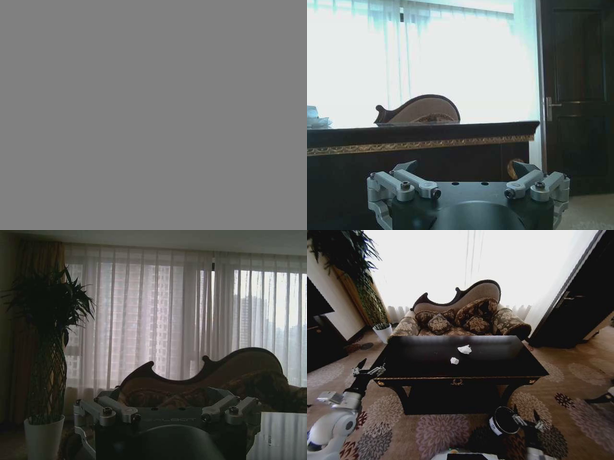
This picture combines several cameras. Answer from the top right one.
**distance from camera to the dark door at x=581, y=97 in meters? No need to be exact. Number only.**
1.8

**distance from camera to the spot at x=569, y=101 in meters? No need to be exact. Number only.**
1.8

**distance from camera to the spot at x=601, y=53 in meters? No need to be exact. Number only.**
1.8

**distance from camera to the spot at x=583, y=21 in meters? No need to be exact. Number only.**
1.8

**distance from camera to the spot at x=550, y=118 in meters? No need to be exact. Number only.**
1.8

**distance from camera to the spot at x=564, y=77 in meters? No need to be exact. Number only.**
1.8

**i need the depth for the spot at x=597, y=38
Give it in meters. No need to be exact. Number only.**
1.8

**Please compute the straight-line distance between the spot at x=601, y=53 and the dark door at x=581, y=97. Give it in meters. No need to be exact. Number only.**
0.4

